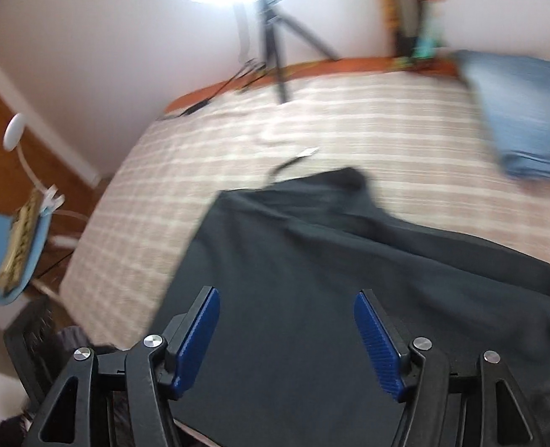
Give me the depth of the spot at pixel column 414, row 38. [centimeters] No need to be exact. Just the number.
28

From the camera, how far is the spot at pixel column 417, row 360? [centimeters] No need to be exact. Just the number.
6

the depth at the spot at pixel column 229, row 277? [centimeters] No need to be exact. Just the number.
26

Find the distance between the spot at pixel column 295, row 200 and the camera. [centimeters] No need to be exact. Just the number.
27

